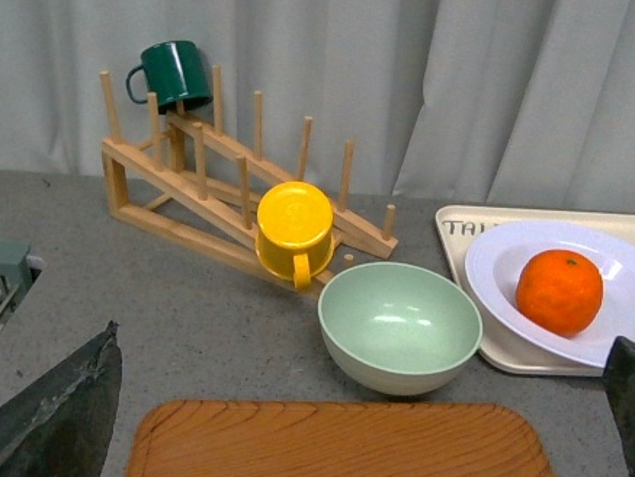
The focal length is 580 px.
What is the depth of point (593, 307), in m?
0.523
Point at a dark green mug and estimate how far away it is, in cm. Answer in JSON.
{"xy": [170, 64], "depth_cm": 65.7}
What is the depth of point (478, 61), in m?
0.662
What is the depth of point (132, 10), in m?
0.660
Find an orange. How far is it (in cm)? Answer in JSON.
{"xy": [558, 293], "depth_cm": 51.6}
